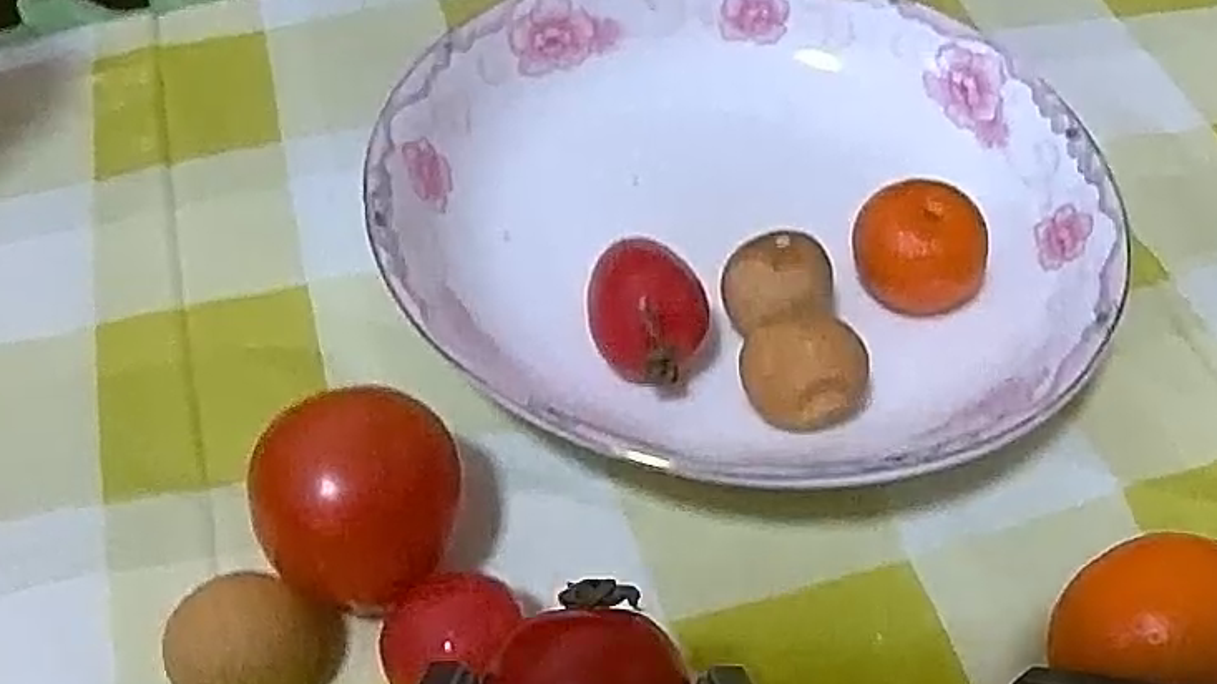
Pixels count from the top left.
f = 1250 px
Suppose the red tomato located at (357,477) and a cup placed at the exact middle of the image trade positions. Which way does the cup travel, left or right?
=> Left
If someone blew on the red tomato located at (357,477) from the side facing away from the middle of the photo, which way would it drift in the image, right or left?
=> Right
